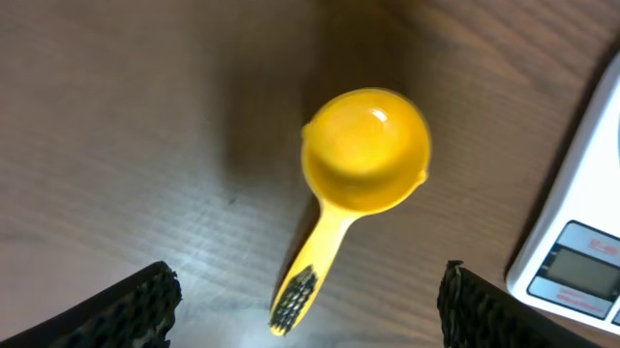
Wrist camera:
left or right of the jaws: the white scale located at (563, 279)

right

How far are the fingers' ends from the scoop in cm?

11.2 centimeters

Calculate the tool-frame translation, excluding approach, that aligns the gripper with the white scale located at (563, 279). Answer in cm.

16.3 centimeters right, 7.8 centimeters down

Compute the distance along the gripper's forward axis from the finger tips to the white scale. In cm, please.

8.0 centimeters

